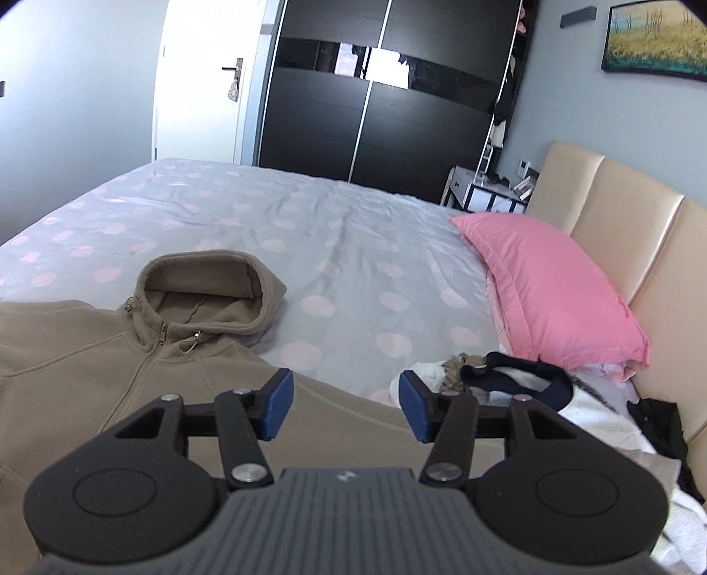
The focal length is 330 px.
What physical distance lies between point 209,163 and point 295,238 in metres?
0.894

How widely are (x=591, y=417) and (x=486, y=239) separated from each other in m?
0.783

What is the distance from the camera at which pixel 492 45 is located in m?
1.678

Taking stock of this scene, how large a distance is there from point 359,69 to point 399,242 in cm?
166.8

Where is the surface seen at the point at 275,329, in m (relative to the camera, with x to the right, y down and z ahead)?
(-0.140, 0.060, 0.615)

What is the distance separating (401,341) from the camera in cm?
65.7

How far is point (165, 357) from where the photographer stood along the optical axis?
1.519 ft

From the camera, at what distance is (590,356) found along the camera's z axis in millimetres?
633

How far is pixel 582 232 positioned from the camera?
3.400ft

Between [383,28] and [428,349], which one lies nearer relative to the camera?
[428,349]

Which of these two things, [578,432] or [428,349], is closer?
[578,432]

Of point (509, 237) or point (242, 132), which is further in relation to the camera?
point (242, 132)

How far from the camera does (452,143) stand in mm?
2134

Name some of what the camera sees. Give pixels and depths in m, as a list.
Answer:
- wardrobe [389,111]: 2.070 m
- bed [309,221]: 1.040 m
- pink pillow [553,283]: 0.735 m

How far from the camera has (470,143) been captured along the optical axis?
2.114 meters

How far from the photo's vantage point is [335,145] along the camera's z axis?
2253 mm

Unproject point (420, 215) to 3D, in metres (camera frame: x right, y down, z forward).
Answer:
(0.289, -0.342, 1.327)

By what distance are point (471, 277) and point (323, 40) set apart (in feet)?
6.645
